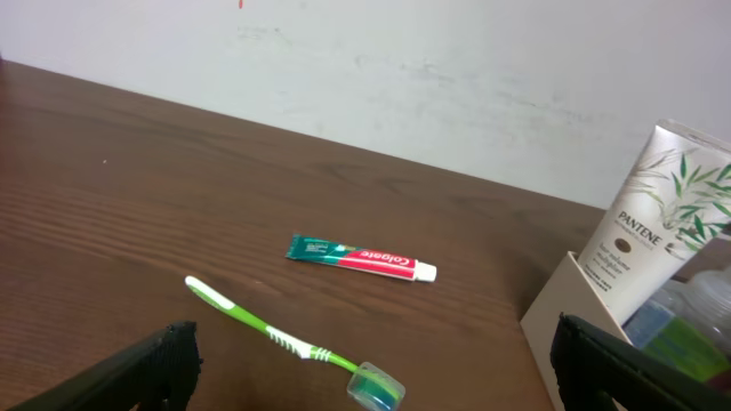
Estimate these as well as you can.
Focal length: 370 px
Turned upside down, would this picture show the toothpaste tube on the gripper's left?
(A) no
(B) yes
A
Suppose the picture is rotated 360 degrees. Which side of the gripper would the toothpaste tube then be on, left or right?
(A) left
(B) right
A
